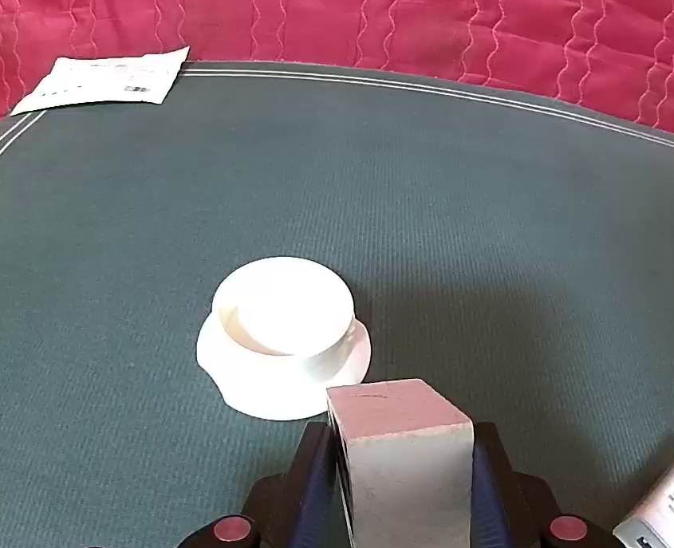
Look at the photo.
The depth of the point at (277, 102) minus the depth of the cup located at (283, 321) comes out to 7.6 in.
The depth of the mat located at (84, 385) minus the depth of the white cube located at (407, 489) comes out to 2.4 in.
The depth of the point at (176, 72) minus the depth of the point at (232, 208) comes out to 5.2 in.
The depth of the point at (120, 147) minus the depth of the point at (88, 323) comes out to 4.3 in.
The depth of the point at (47, 112) minus the depth of the point at (222, 494) comes out to 7.9 in.
